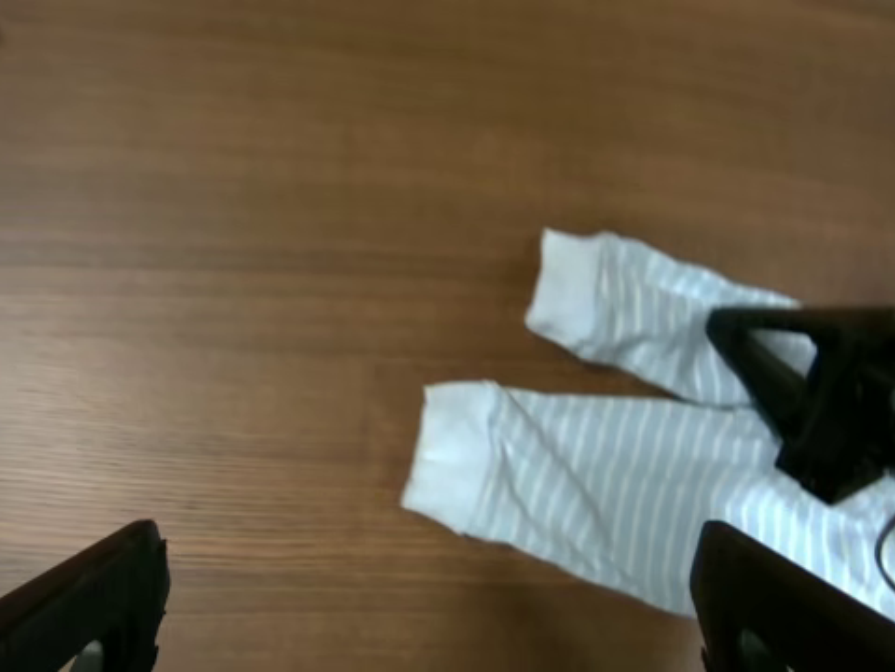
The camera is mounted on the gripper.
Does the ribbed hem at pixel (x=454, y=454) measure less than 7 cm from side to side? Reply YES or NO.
YES

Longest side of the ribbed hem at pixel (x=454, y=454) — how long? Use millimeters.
about 66 mm

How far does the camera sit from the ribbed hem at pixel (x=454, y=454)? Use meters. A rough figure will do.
about 0.29 m

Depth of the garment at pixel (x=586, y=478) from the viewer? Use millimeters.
about 308 mm

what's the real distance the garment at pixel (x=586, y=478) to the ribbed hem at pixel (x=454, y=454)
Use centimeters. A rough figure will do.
about 7 cm

